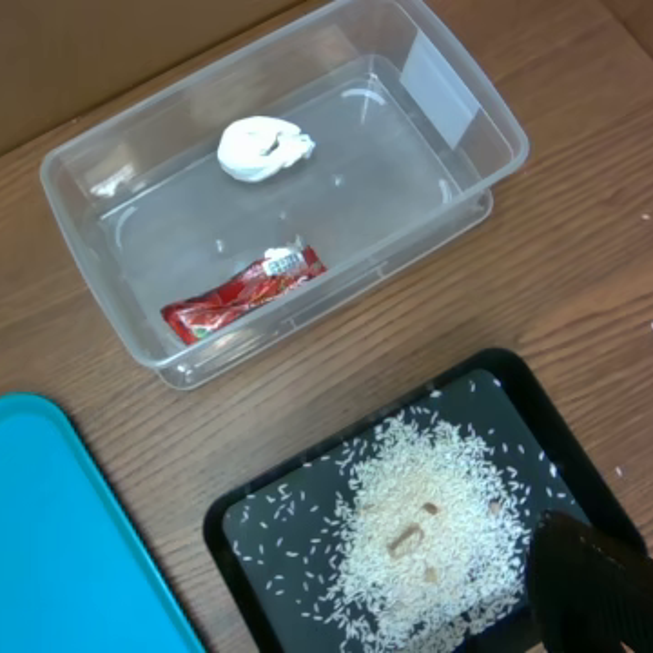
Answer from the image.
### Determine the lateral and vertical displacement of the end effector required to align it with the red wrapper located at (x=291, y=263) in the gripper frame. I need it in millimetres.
right by 37, then down by 87

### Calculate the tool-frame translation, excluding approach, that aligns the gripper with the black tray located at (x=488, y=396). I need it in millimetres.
right by 194, then down by 177

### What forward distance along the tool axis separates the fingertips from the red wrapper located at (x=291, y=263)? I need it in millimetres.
396

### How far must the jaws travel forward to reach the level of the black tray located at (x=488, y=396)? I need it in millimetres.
333

